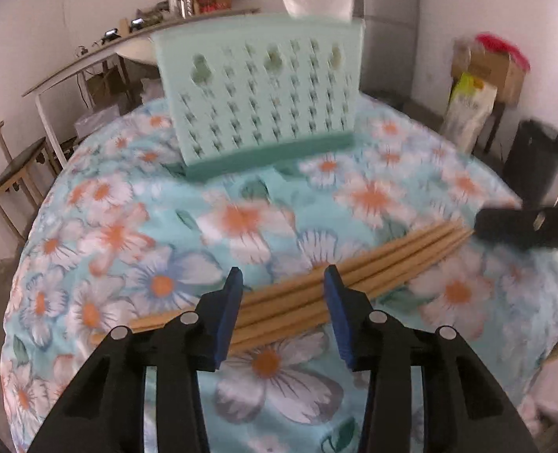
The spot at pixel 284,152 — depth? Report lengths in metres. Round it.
0.22
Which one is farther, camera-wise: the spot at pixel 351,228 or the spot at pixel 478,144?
spot at pixel 478,144
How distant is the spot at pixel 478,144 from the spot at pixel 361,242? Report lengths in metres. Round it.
1.87
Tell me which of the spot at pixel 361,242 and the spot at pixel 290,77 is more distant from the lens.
spot at pixel 290,77
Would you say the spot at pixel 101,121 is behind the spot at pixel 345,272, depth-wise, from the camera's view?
yes
